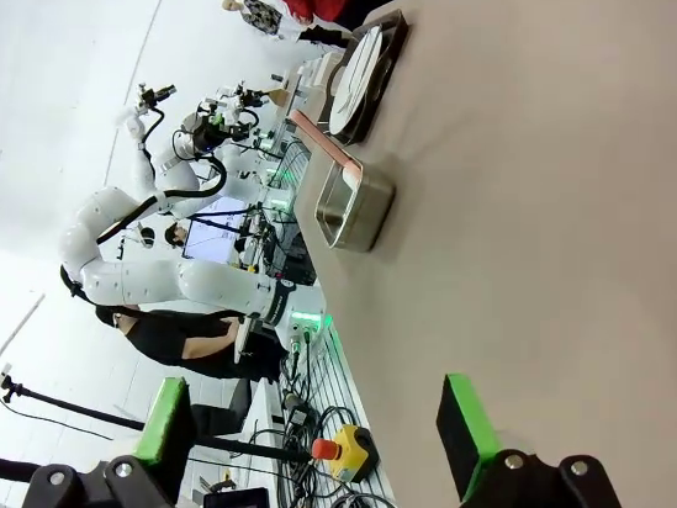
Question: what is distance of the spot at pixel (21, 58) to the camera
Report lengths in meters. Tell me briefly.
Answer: The spot at pixel (21, 58) has a depth from the camera of 3.601 m.

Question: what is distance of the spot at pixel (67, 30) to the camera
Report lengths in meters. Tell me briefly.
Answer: The spot at pixel (67, 30) has a depth from the camera of 3.721 m.

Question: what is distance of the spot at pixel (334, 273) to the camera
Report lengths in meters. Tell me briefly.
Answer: The spot at pixel (334, 273) has a depth from the camera of 0.760 m.

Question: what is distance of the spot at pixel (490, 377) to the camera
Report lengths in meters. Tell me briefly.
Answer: The spot at pixel (490, 377) has a depth from the camera of 0.329 m.

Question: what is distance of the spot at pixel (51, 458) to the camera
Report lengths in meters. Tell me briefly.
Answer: The spot at pixel (51, 458) has a depth from the camera of 2.374 m.

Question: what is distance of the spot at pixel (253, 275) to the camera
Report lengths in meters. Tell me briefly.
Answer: The spot at pixel (253, 275) has a depth from the camera of 1.131 m.

